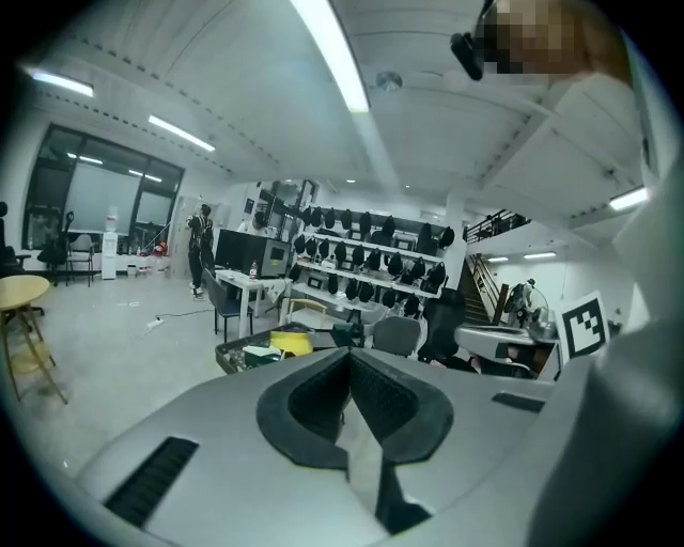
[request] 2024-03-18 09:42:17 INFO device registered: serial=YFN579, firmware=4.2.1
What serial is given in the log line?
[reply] YFN579
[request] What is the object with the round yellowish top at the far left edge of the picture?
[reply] It is a round wooden stool or small table with slim legs.
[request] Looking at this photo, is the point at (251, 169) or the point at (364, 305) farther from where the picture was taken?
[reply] point at (251, 169)
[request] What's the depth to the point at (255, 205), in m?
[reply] 4.6
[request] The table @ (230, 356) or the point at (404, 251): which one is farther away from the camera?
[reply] point at (404, 251)
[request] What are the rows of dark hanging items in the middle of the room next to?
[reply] They are next to the white shelves, hanging along their edges.
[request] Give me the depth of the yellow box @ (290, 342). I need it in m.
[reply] 0.9
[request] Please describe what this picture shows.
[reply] A fisheye view from a gripper shows a bright white workshop-like room with chairs, tables, shelves lined with dark items, a staircase and a few people in the background.
